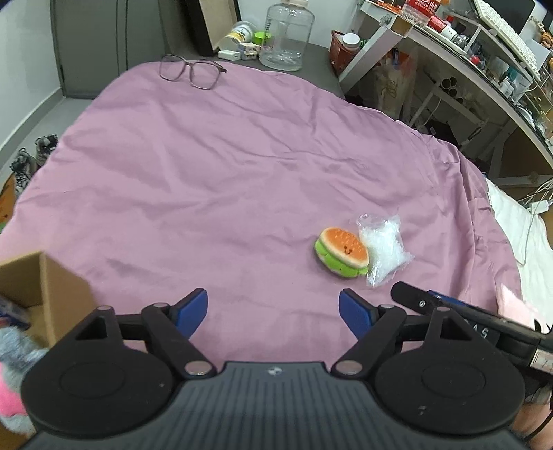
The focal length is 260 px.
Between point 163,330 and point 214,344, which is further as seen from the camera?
point 214,344

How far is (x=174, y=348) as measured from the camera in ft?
0.219

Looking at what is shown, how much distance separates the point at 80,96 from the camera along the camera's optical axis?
97.2 centimetres

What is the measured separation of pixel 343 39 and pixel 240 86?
1.257 feet

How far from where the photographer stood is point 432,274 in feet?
0.968

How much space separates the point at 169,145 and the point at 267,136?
0.460 ft

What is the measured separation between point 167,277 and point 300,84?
425 mm

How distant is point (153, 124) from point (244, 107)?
0.149m

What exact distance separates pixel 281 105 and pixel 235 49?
331mm

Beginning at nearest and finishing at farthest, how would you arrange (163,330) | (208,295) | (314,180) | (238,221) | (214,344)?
(163,330), (214,344), (208,295), (238,221), (314,180)

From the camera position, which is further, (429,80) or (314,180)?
(429,80)

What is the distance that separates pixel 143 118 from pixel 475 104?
45.96 inches

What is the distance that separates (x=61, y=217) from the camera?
22.5 cm

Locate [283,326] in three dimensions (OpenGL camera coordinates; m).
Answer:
(0.009, -0.090, -0.230)

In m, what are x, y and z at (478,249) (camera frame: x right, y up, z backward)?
(0.377, -0.034, -0.362)

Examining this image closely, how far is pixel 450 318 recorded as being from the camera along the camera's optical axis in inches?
3.01

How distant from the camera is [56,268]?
0.434 ft

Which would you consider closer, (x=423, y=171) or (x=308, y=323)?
(x=308, y=323)

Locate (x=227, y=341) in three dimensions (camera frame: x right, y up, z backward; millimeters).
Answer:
(-41, -100, -215)

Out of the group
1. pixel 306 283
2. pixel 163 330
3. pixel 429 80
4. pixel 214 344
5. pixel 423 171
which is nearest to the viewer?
pixel 163 330

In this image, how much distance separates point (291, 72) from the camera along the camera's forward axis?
0.575 meters

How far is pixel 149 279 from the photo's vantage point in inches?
8.90

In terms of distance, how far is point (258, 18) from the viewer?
0.712 metres
